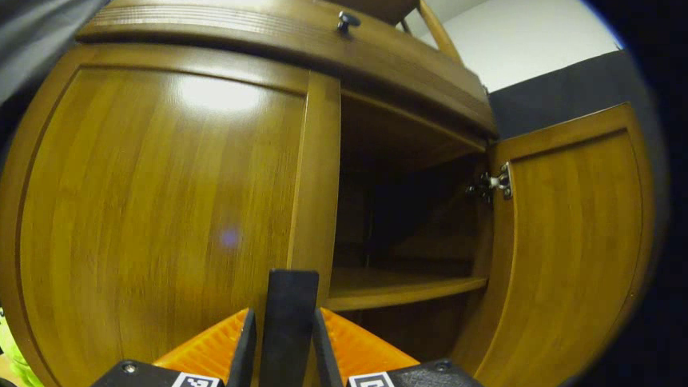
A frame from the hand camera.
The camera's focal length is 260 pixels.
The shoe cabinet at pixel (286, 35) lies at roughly 19.4 cm from the camera.
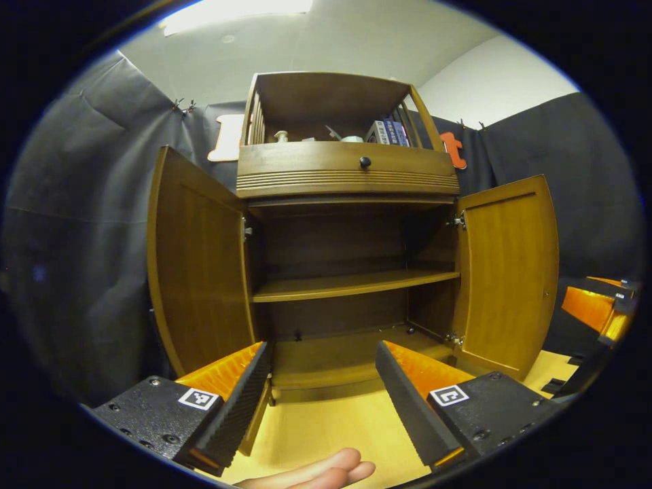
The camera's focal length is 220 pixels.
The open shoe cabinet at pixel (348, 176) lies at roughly 44.5 cm from the camera.
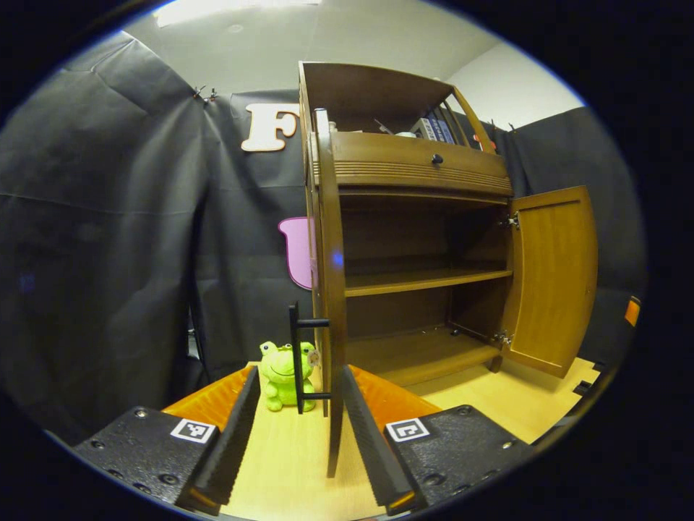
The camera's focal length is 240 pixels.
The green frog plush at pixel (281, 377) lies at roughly 48.0 cm from the camera.
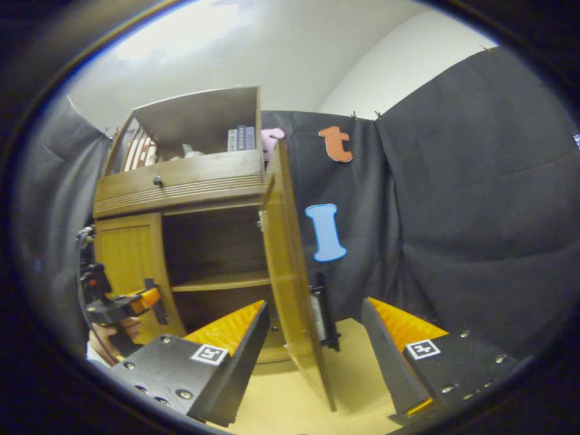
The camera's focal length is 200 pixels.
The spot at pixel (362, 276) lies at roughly 87.1 cm from the camera.
